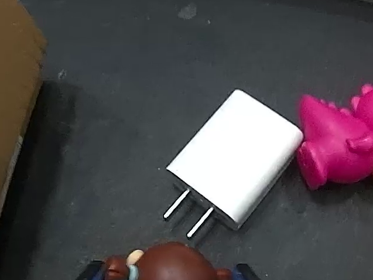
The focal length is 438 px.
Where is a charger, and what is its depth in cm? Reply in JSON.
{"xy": [233, 159], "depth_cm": 17.5}
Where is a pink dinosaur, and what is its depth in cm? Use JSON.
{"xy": [367, 141], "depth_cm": 15.7}
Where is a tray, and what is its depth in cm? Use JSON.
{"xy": [303, 27], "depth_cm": 21.9}
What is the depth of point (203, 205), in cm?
18.5
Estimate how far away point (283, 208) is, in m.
0.184
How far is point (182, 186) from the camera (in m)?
0.188
